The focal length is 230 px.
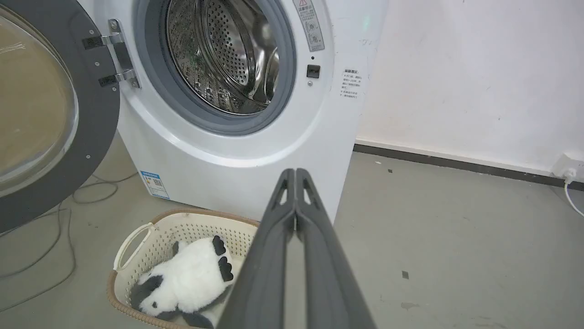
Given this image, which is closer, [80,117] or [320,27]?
[320,27]

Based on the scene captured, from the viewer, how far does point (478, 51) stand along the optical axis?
69.6 cm

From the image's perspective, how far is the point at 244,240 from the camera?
56.7cm

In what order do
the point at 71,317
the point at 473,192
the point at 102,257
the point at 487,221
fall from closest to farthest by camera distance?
the point at 71,317, the point at 102,257, the point at 487,221, the point at 473,192

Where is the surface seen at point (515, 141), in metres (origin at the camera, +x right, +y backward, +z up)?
(0.884, -0.836, 0.086)

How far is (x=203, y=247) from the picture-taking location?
50.6 centimetres

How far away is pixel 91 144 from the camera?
0.448 m

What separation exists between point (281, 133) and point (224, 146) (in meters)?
0.159

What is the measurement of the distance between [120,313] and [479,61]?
1.248m

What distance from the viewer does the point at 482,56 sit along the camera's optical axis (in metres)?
0.700

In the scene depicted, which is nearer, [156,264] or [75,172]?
[75,172]

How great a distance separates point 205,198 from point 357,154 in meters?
0.674

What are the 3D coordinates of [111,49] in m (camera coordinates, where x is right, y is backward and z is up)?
(-0.361, -0.433, 0.230)

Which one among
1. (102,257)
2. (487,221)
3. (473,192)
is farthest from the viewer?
(473,192)

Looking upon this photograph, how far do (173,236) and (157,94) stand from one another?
0.353 m

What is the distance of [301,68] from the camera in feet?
1.303

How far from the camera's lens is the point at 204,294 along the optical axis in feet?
1.470

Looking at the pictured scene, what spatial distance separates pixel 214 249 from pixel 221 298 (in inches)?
4.03

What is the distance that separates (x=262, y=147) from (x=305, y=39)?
24.6 centimetres

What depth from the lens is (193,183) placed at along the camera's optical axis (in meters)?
0.642

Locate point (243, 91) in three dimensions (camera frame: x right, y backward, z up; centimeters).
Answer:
(-18.1, -85.2, 27.6)

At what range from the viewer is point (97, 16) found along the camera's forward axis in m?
0.414

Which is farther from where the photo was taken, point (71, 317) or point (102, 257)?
point (102, 257)
